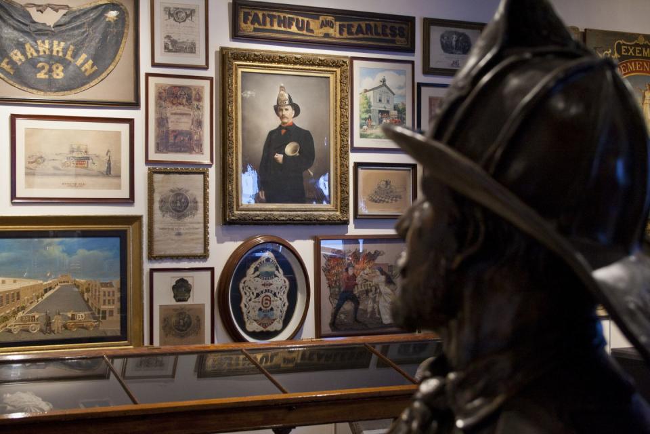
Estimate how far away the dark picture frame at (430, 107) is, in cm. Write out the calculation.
Edges: (428, 83), (425, 132)
Actual size ~ 34.4 cm
Apparent size = sqrt((428 - 425)**2 + (132 - 83)**2) = 49 px
Focal length ~ 690 px
Depth = focal length * actual size / apparent size = 690 * 34.4 / 49 = 484.4 cm
